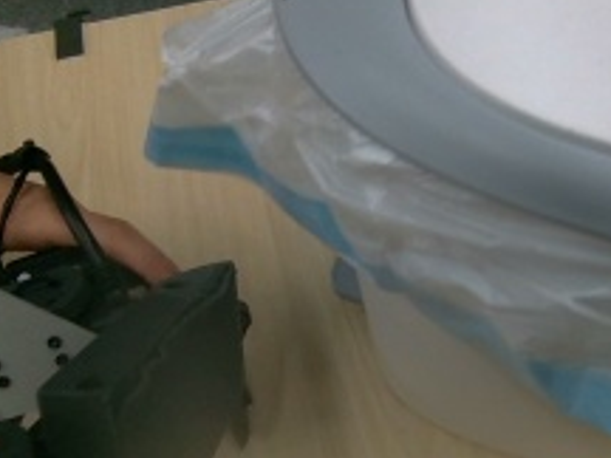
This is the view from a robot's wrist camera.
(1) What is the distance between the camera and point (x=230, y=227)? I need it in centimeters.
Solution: roughly 41.6 centimeters
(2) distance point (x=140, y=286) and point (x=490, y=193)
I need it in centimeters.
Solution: roughly 21.0 centimeters
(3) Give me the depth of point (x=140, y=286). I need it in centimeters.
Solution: roughly 29.1 centimeters
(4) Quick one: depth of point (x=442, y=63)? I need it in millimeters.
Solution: roughly 122 millimeters
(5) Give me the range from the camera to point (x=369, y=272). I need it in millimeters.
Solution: roughly 162 millimeters
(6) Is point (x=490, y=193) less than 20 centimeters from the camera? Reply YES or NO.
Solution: YES
